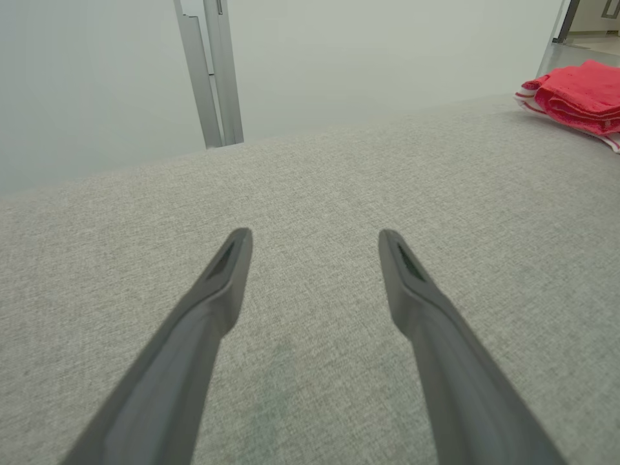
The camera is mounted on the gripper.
Question: From this vantage point, how far off is the surface at (321, 254)?
Answer: Roughly 185 mm.

Question: the surface at (282, 167) or the surface at (267, 394) nearer to camera
Answer: The surface at (267, 394).

Question: Checking: how far is the surface at (267, 394) from the surface at (272, 315)?
Answer: Roughly 36 mm.

Question: Let me know the depth of the surface at (540, 294).
Answer: Roughly 166 mm.

Question: Guess how far the surface at (436, 181) is from the lens.
Answer: Roughly 251 mm.

Question: Estimate the camera's range to the surface at (272, 315).
Answer: Roughly 153 mm.

